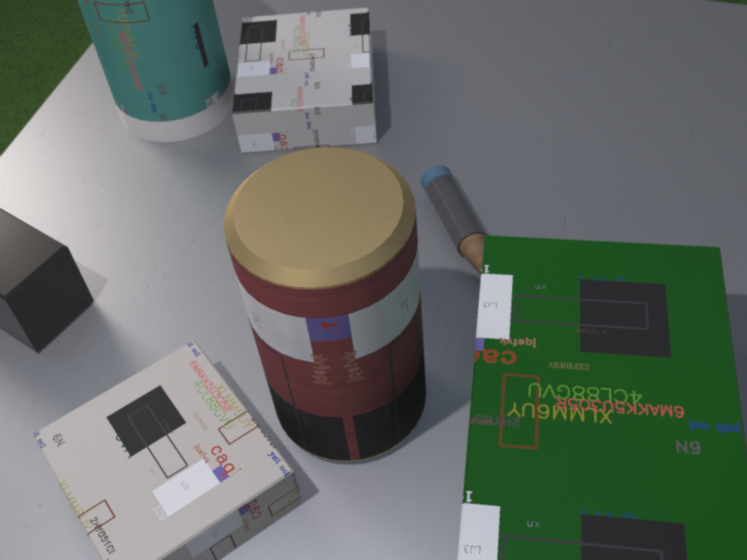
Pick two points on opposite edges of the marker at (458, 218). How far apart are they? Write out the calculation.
Actual size ≈ 1.6 cm
Edges: (444, 227), (473, 211)
Apparent size = sqrt((473 - 444)^2 + (227 - 211)^2) = 33 px
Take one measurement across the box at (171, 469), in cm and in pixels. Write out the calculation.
Actual size ≈ 7.6 cm
Edges: (80, 523), (255, 420)
Apparent size = sqrt((255 - 80)^2 + (523 - 420)^2) = 203 px
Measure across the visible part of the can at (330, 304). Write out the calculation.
Actual size ≈ 6.3 cm
Edges: (246, 309), (420, 299)
Apparent size = sqrt((420 - 246)^2 + (309 - 299)^2) = 174 px
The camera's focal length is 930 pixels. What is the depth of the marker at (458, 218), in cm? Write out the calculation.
Distance from the camera = focal length * actual size / apparent size = 930 * 1.6 / 33 = 45.1 cm
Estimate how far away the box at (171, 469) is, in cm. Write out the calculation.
Distance from the camera = focal length * actual size / apparent size = 930 * 7.6 / 203 = 34.8 cm
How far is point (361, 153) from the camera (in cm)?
33.0
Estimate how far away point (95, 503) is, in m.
0.354
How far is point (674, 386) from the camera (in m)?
0.337
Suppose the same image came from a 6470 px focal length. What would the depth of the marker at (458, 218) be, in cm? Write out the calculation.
Distance from the camera = focal length * actual size / apparent size = 6470 * 1.6 / 33 = 313.7 cm
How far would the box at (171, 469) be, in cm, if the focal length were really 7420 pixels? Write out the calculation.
Distance from the camera = focal length * actual size / apparent size = 7420 * 7.6 / 203 = 277.8 cm
